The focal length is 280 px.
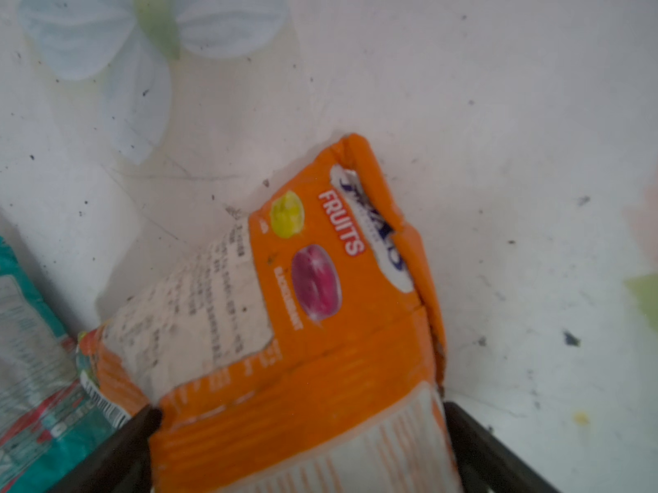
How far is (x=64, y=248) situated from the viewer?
4.68 inches

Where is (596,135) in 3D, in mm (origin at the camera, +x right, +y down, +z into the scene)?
(77, -30, 92)

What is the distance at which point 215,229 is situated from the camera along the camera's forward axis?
0.11 m

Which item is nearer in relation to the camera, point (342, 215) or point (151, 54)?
point (342, 215)

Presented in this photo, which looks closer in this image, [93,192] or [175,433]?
[175,433]

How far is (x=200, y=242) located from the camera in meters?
0.11

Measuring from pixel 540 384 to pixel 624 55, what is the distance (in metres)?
0.10

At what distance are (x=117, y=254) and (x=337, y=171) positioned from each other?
0.345 ft

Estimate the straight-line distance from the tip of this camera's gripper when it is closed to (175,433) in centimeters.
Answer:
4.0

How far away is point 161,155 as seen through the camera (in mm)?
108

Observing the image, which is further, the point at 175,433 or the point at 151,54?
the point at 151,54

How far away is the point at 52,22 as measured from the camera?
0.354ft

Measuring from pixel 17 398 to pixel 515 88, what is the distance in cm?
20.1

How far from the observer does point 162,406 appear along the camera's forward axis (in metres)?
0.07

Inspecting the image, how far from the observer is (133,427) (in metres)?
0.07

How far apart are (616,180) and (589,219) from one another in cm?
1.2

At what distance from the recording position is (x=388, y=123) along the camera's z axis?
98 millimetres

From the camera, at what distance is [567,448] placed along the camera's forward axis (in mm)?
102

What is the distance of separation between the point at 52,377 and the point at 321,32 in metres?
0.16

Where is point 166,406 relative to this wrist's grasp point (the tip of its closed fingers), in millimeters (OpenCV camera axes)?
(-31, -16, -25)

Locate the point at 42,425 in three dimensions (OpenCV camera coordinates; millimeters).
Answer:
(-110, 64, 91)

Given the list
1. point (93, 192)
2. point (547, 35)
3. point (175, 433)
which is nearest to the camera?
point (175, 433)

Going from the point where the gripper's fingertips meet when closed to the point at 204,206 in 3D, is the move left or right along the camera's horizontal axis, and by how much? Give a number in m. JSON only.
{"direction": "left", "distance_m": 0.040}

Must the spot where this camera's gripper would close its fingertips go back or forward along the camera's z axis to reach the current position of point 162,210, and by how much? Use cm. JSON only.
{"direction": "forward", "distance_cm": 2.0}

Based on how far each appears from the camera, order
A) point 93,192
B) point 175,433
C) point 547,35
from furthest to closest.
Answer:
point 93,192 → point 547,35 → point 175,433

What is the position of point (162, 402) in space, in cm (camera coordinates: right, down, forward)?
(-4.4, 3.9, 6.6)

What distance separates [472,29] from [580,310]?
0.09m
